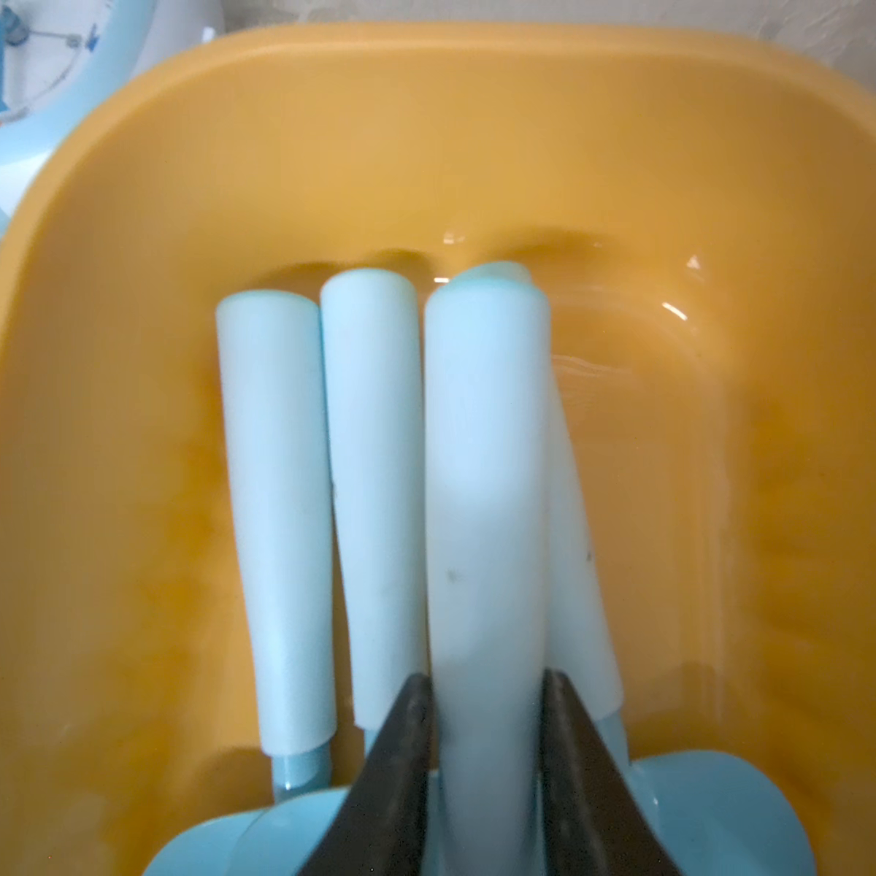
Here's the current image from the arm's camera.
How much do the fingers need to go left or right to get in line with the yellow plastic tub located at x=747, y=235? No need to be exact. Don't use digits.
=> Right: six centimetres
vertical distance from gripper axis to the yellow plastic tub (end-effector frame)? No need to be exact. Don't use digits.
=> Up: eight centimetres
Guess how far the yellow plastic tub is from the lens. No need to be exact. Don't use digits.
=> Eleven centimetres
